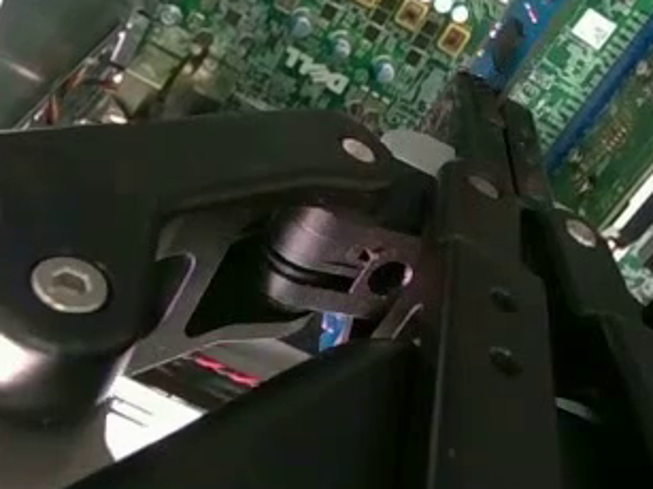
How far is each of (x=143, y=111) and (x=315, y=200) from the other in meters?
0.208

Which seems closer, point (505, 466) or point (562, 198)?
point (505, 466)

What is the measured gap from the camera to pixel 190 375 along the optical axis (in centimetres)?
21.7

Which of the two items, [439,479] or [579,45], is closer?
[439,479]

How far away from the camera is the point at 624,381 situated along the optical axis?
0.303ft

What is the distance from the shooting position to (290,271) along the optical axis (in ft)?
0.378

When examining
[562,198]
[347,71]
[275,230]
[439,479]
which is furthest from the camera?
[347,71]

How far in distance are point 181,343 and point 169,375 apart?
4.57 inches

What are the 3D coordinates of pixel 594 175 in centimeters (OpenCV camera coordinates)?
(9.4, -2.4, 28.6)

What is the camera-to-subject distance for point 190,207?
0.310 ft

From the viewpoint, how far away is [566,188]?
303 mm

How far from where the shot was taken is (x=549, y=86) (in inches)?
12.52

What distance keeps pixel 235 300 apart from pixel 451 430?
0.047 meters

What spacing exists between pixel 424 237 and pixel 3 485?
0.200ft

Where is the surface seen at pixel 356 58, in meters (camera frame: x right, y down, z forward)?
(0.012, -0.072, 0.322)

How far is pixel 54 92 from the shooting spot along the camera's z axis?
26.9cm

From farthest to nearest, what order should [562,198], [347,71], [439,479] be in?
[347,71], [562,198], [439,479]

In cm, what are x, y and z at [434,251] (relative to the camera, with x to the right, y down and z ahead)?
(1.4, 0.1, 10.5)

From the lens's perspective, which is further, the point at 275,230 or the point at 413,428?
the point at 275,230

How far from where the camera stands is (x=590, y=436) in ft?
0.305

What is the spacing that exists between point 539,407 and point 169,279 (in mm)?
45

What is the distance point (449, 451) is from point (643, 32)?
26.6 cm

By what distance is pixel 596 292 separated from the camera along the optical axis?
0.376ft
